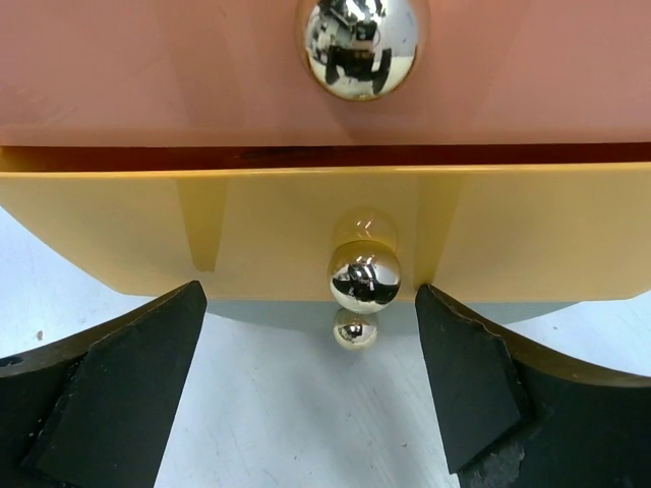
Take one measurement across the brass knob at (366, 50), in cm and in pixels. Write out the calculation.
True size ~ 2.1 cm
Endpoints: (303, 50), (416, 50)
Size in pixels = 416 - 303 = 113 px
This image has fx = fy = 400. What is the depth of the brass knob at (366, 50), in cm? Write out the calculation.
Depth = focal length * true size / size in pixels = 400 * 2.1 / 113 = 7.4 cm
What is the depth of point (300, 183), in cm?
10.4
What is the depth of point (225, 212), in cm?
11.5
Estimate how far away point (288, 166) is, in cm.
10.7
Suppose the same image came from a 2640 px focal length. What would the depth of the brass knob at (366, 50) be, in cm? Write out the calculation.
Depth = focal length * true size / size in pixels = 2640 * 2.1 / 113 = 49.1 cm
